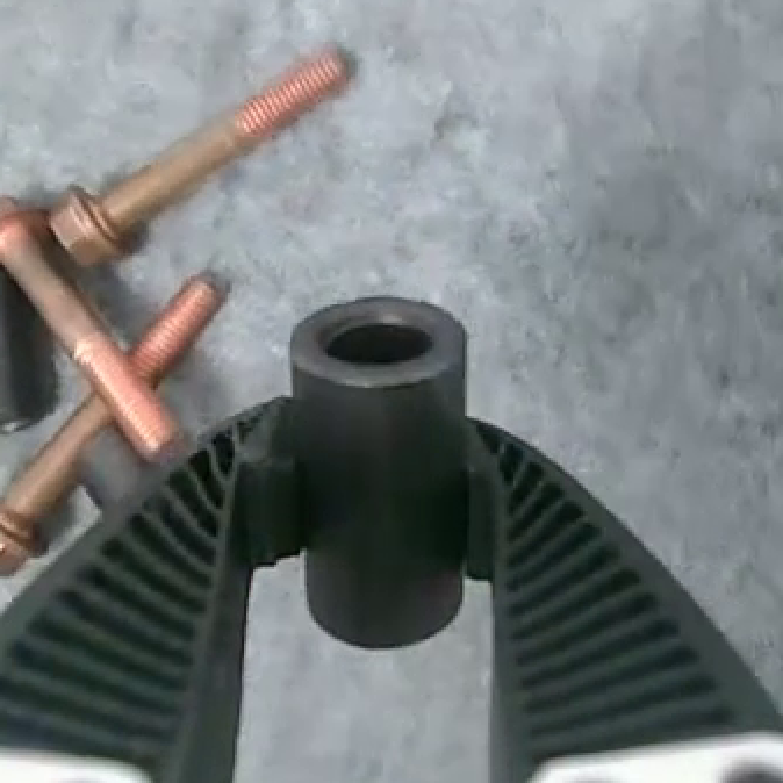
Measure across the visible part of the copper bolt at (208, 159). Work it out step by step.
Actual size ~ 7.3 cm
Endpoints: (61, 241), (345, 83)
Size in pixels = sqrt((345 - 61)**2 + (241 - 83)**2) = 325 px
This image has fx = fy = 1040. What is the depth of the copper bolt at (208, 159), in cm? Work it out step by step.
Depth = focal length * actual size / size in pixels = 1040 * 7.3 / 325 = 23.4 cm
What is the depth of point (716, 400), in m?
0.216
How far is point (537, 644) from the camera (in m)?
0.092
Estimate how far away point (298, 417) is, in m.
0.120
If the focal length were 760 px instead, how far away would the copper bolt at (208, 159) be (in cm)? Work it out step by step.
Depth = focal length * actual size / size in pixels = 760 * 7.3 / 325 = 17.1 cm
